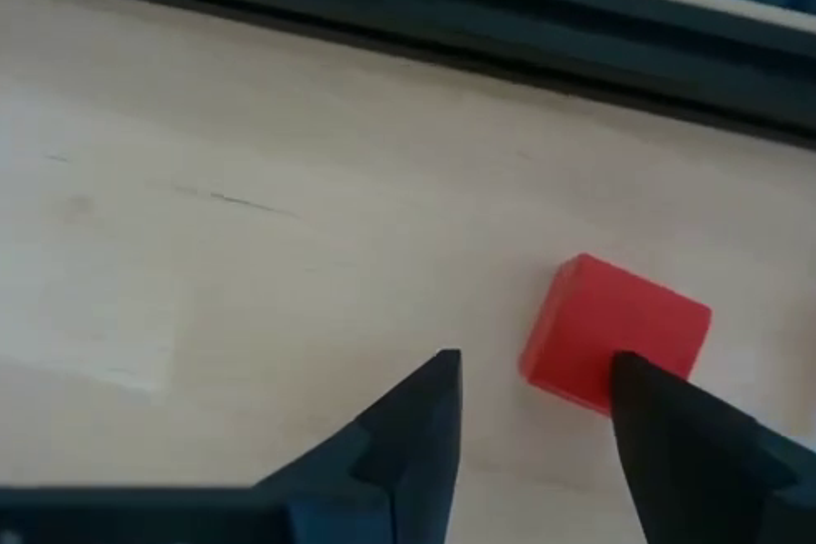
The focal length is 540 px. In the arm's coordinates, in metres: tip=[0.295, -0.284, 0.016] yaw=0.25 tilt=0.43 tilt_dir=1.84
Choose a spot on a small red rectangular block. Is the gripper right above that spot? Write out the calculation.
Small red rectangular block: at (612, 314)
Going straight down, the gripper lands at: (536, 369)
Gap right in the picture ≈ 0.016 m
Gap up in the picture ≈ 0.011 m
Picture right, in the arm's axes = (cos(yaw), sin(yaw)) = (cos(0.25), sin(0.25)) = (0.969, 0.247)
Picture up, in the arm's axes = (-sin(yaw), cos(yaw)) = (-0.247, 0.969)
Move = gap right × picture right + gap up × picture up = 0.016 × (0.969, 0.247) + 0.011 × (-0.247, 0.969) = (0.013, 0.015) m
New position = tip + move = (0.295, -0.284) + (0.013, 0.015) = (0.308, -0.269) m
Distance to move = √(0.013² + 0.015²) = 0.01985 m
Lined up (within 0.02 m)? 0.01985 < 0.02, so yes
